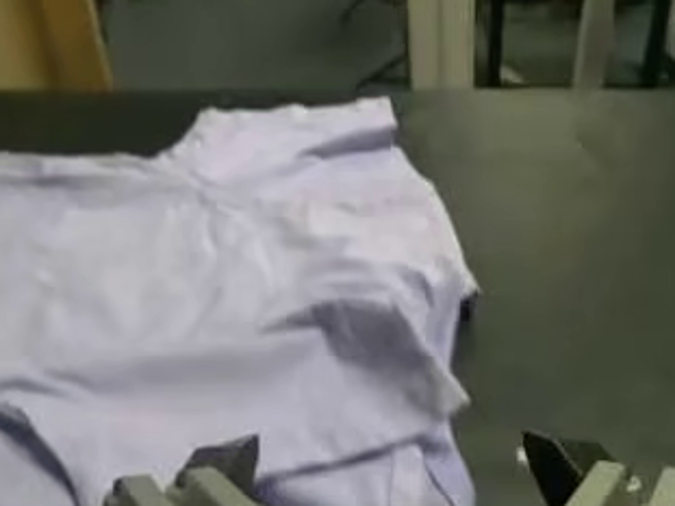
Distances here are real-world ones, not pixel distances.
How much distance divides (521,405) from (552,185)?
196 mm

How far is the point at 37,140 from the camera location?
0.565 meters

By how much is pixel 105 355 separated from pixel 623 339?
25.1 cm

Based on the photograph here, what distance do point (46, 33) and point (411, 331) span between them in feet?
7.833

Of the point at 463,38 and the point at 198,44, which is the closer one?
the point at 463,38

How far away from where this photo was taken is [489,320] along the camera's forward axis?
35.9cm

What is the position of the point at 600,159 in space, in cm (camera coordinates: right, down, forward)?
(18.0, -6.4, 48.4)

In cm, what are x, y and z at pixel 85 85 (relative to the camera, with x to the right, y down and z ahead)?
(-79.7, -52.8, 230.4)

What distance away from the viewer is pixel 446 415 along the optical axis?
0.296m

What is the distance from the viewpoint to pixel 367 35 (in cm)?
314.9

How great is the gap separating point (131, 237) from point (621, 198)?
30.5cm

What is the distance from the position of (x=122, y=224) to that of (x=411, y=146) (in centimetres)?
20.7

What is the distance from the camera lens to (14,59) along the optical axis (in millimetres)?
2242

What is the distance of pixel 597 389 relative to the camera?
0.315 metres

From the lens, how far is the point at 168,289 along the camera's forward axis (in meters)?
0.394

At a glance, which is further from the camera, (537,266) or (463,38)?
(463,38)

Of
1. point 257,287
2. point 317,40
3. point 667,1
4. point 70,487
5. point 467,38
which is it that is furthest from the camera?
point 317,40

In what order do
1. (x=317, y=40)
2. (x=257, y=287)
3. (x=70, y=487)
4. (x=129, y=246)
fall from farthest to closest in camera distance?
(x=317, y=40), (x=129, y=246), (x=257, y=287), (x=70, y=487)

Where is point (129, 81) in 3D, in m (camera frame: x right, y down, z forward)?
(-0.823, -0.676, 2.874)

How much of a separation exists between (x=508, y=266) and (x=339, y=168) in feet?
0.495

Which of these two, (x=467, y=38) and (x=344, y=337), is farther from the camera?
(x=467, y=38)

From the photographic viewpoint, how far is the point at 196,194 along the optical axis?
0.470 m

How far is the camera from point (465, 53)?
1.268m
